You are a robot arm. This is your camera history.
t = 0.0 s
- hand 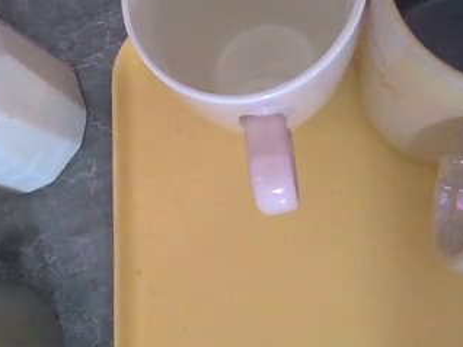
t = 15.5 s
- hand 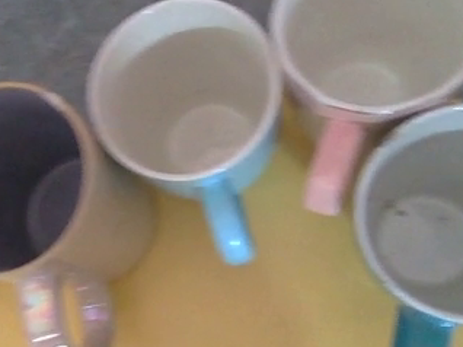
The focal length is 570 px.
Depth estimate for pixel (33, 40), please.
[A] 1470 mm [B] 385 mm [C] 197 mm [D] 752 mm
[B]
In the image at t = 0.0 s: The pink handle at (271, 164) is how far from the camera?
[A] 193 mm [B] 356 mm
[A]
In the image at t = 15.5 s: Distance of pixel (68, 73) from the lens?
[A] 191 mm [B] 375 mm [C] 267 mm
[B]
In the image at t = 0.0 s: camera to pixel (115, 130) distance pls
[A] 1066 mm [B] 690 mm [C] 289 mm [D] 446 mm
[C]
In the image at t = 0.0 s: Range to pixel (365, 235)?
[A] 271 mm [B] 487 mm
[A]
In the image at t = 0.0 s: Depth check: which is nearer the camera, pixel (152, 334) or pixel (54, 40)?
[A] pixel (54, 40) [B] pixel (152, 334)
[B]
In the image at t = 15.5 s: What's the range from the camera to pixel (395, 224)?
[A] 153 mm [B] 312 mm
[B]
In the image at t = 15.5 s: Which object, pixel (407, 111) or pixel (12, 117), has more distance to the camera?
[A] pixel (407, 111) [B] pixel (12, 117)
[B]
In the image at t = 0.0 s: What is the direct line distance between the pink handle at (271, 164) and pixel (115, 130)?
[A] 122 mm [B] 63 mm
[A]
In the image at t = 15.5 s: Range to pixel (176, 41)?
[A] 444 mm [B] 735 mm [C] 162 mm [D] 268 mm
[D]
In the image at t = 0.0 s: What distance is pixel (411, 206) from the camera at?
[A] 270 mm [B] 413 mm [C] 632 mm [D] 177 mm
[A]
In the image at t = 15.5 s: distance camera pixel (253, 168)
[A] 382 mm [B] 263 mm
[B]
